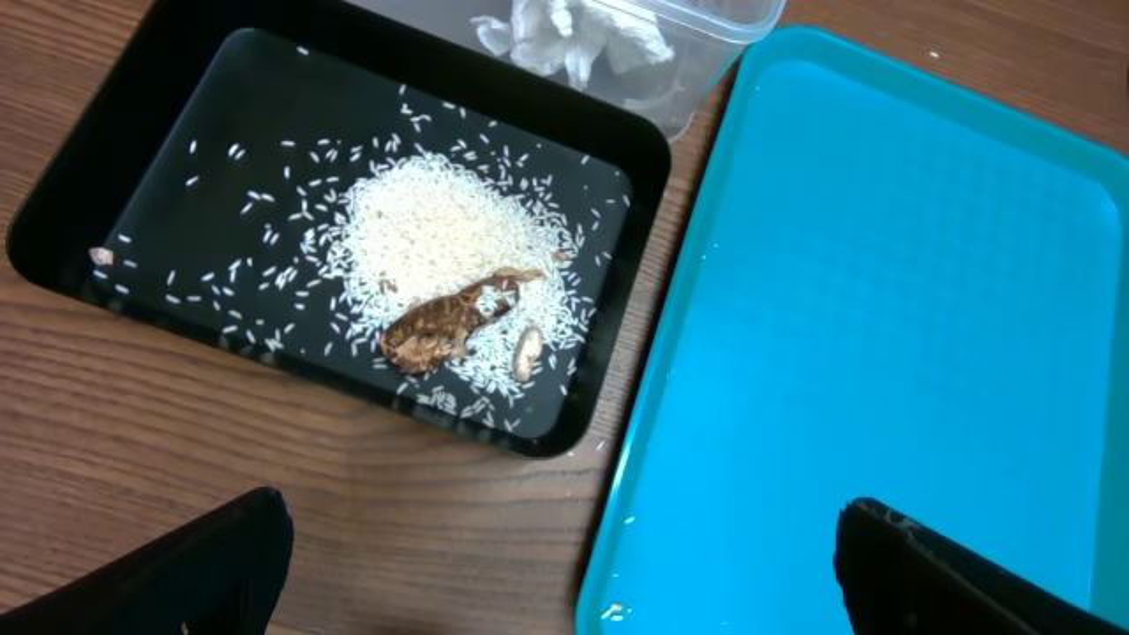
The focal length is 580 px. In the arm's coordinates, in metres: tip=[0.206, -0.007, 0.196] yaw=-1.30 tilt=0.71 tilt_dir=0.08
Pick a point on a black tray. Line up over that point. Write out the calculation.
Black tray: pixel (214, 85)
Going straight down, the gripper lands at: (498, 476)
Gap right in the image ≈ -0.163 m
Gap up in the image ≈ 0.205 m
Image right, in the arm's axes = (cos(yaw), sin(yaw)) = (cos(-1.30), sin(-1.30)) = (0.267, -0.964)
Image up, in the arm's axes = (-sin(yaw), cos(yaw)) = (0.964, 0.267)
Move = gap right · image right + gap up · image up = -0.163 · (0.267, -0.964) + 0.205 · (0.964, 0.267) = (0.154, 0.212) m
New position = tip + move = (0.206, -0.007) + (0.154, 0.212) = (0.360, 0.205) m
Distance to move = √(0.154² + 0.212²) = 0.262 m
Lined up to begin with (within 0.02 m)? 0.262 ≥ 0.02, so no
